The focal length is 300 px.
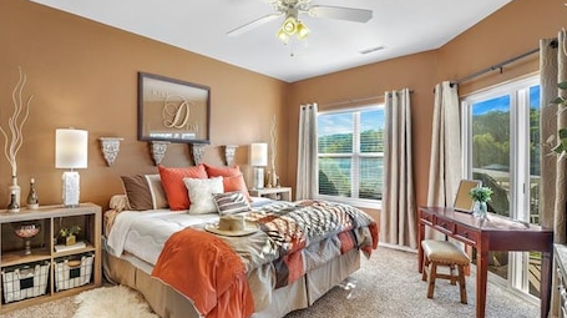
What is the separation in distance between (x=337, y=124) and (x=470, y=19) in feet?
7.77

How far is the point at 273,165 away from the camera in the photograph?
208 inches

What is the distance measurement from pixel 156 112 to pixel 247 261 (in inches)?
97.5

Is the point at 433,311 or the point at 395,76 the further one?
the point at 395,76

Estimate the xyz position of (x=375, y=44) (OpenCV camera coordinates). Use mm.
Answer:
(1134, -1441, 3761)

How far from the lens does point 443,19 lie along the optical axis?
3140 millimetres

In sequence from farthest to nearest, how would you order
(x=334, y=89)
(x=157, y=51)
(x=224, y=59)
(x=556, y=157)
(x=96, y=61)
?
(x=334, y=89)
(x=224, y=59)
(x=157, y=51)
(x=96, y=61)
(x=556, y=157)

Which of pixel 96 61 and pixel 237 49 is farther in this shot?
pixel 237 49

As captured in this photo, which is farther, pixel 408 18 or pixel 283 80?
pixel 283 80

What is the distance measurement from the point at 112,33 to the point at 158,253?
2.50m

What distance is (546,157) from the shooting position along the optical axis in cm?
239

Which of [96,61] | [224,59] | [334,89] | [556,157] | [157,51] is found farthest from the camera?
[334,89]

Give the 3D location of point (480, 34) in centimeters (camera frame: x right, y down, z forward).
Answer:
(207, -133, 328)

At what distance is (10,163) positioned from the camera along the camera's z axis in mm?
2446

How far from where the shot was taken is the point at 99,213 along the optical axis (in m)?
2.63

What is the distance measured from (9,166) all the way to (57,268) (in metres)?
1.01

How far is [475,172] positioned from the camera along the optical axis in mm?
3623

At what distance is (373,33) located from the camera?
3.42 meters

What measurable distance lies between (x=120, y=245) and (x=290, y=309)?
1576mm

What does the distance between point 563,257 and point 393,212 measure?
271 cm

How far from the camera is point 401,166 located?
4192 mm

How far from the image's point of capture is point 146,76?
3.37 meters

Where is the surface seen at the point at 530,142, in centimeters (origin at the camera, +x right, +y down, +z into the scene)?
(224, -16, 291)
